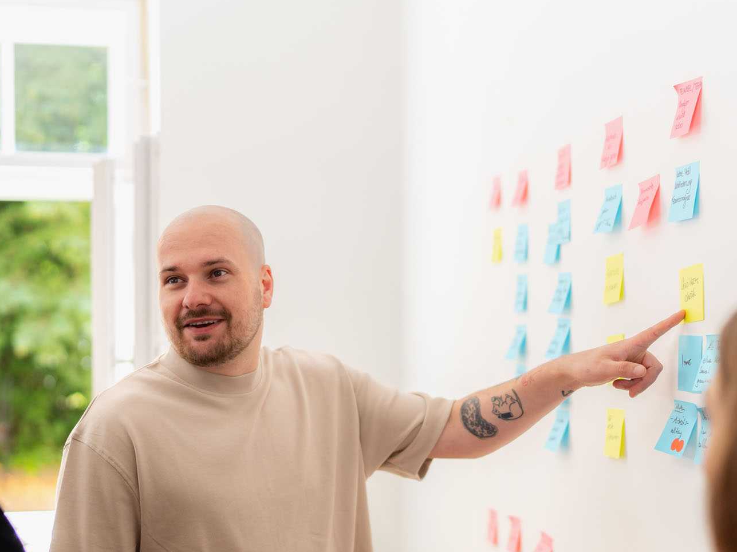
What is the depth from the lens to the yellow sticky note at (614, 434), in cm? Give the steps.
Edge pixels: (614, 408), (614, 459)
Actual size across the line of sight ≈ 8.5 cm
Apparent size = 459 − 408 = 51 px
Focal length ≈ 900 px
Distance = focal length × actual size / apparent size = 900 × 8.5 / 51 = 150.0 cm
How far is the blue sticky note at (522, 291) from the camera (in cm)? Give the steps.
Edge pixels: (521, 274), (521, 313)
Actual size across the line of sight ≈ 8.3 cm
Apparent size = 313 − 274 = 39 px
Distance = focal length × actual size / apparent size = 900 × 8.3 / 39 = 191.5 cm
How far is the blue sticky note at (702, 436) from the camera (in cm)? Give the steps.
Edge pixels: (703, 408), (698, 464)
Actual size across the line of sight ≈ 7.8 cm
Apparent size = √((703 − 698)² + (464 − 408)²) = 56 px
Distance = focal length × actual size / apparent size = 900 × 7.8 / 56 = 125.4 cm
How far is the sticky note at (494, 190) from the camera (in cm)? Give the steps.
Edge pixels: (497, 176), (494, 209)
Actual size across the line of sight ≈ 7.7 cm
Apparent size = √((497 − 494)² + (209 − 176)²) = 33 px
Distance = focal length × actual size / apparent size = 900 × 7.7 / 33 = 210.0 cm
